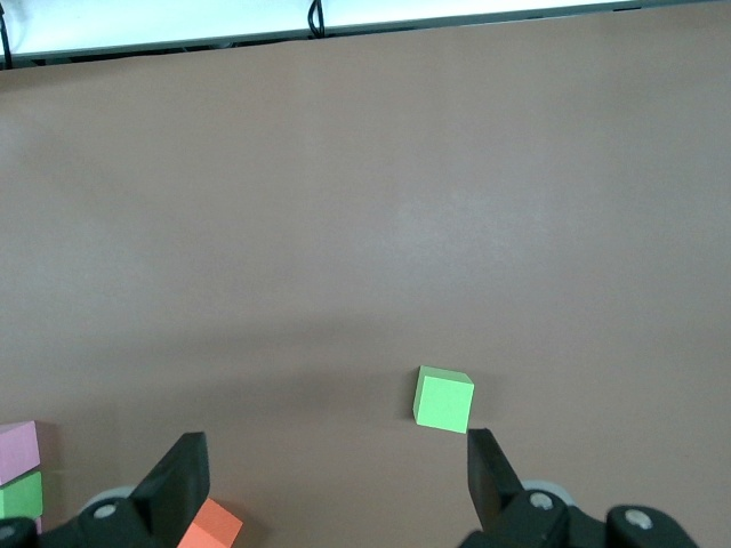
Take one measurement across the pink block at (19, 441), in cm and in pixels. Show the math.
Actual span ≈ 6.6 cm
Opposite edges: (19, 422), (19, 475)
Span in the image = 475 - 422 = 53 px
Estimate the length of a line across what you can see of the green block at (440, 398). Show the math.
Actual span ≈ 6.5 cm
Opposite edges: (416, 394), (470, 404)
Span in the image = √((470 - 416)² + (404 - 394)²) = 55 px
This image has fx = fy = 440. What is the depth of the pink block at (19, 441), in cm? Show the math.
Depth = focal length × actual span / span in the image = 440 × 6.6 / 53 = 54.8 cm
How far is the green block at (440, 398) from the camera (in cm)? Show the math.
Depth = focal length × actual span / span in the image = 440 × 6.5 / 55 = 52.0 cm
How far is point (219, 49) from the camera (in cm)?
58.7
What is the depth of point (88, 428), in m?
0.597
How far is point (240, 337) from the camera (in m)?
0.591
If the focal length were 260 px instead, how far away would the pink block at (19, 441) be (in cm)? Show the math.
Depth = focal length × actual span / span in the image = 260 × 6.6 / 53 = 32.4 cm
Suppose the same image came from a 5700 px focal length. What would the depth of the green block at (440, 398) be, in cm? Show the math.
Depth = focal length × actual span / span in the image = 5700 × 6.5 / 55 = 673.6 cm
